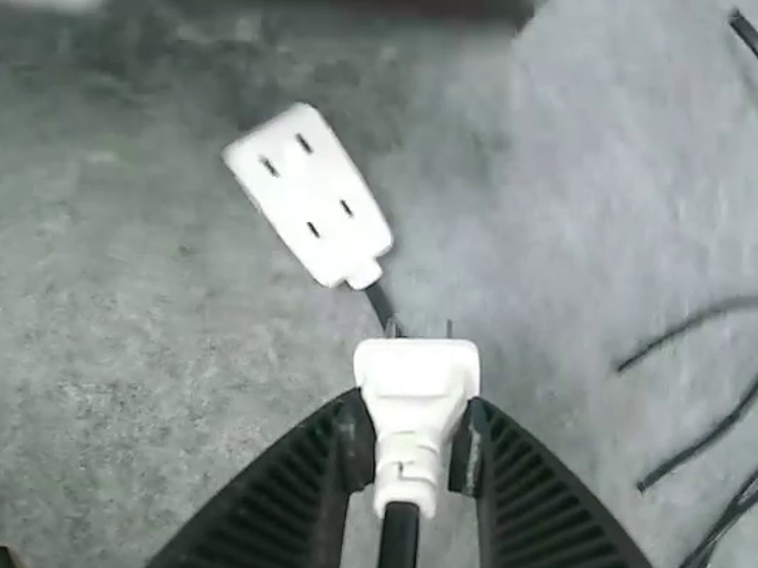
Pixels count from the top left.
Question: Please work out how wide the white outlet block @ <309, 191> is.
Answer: around 31 millimetres

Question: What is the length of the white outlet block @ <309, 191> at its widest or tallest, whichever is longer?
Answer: around 59 millimetres

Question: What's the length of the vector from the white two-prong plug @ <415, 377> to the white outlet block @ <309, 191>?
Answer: around 93 millimetres

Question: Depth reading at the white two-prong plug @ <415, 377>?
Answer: around 121 millimetres

